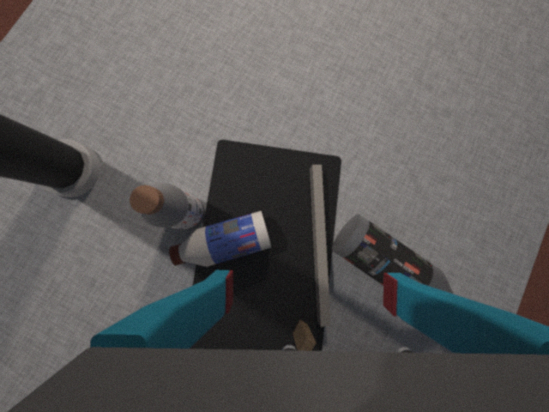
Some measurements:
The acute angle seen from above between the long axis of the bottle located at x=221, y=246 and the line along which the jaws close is 17°.
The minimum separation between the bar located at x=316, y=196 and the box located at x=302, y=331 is 1.7cm.
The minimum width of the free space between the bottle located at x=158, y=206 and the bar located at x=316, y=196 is 17.6cm.
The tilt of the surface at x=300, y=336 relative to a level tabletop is 90°.
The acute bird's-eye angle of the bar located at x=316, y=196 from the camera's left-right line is 88°.
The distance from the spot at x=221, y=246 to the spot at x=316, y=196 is 16.4cm.
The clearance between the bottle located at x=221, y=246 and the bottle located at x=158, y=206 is 1.0cm.
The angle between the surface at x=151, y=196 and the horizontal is 0°.
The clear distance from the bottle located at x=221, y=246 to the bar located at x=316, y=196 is 7.0cm.
